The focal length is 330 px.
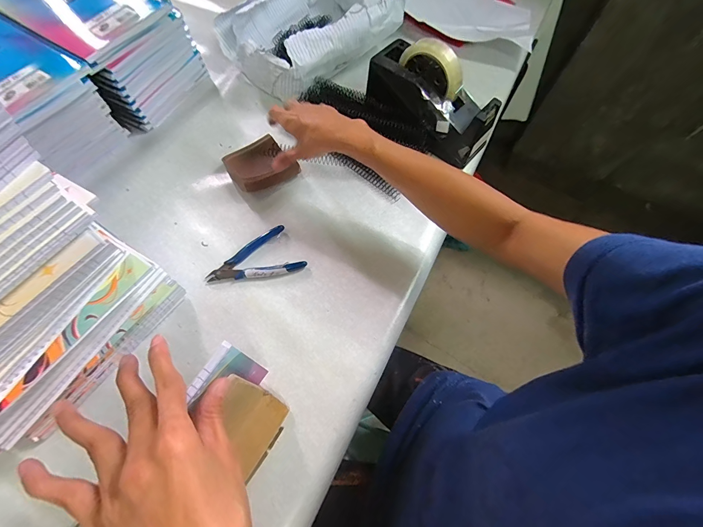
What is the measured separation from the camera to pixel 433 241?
1.578 ft

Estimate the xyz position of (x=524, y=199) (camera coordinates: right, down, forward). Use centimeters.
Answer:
(79.3, -29.3, 152.9)

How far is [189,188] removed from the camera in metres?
0.49

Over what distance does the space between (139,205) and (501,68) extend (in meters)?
0.69

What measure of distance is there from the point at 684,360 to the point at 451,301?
117.7 centimetres

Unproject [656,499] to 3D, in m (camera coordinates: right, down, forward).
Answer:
(0.146, 0.113, 0.160)

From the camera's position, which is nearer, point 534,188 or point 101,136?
point 101,136

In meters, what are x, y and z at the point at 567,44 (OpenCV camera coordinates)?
(0.616, -0.625, 0.951)

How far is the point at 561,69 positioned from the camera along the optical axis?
40.47 inches

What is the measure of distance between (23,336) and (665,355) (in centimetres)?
44.6

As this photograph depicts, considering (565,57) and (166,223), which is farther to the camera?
(565,57)

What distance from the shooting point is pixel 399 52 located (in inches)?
20.44

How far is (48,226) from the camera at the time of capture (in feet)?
0.75

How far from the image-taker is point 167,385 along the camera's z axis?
22.2cm

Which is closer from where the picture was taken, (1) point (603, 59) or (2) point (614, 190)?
(1) point (603, 59)

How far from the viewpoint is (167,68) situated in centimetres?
51.8

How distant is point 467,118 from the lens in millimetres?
498

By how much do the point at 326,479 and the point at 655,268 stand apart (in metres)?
0.34

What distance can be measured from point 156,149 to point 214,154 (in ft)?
0.29

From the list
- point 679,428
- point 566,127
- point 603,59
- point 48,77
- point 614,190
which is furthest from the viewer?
point 614,190

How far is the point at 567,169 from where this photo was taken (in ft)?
4.44

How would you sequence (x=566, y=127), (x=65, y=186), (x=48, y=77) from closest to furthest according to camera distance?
1. (x=65, y=186)
2. (x=48, y=77)
3. (x=566, y=127)

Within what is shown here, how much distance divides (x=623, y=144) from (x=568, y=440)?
1.37 m
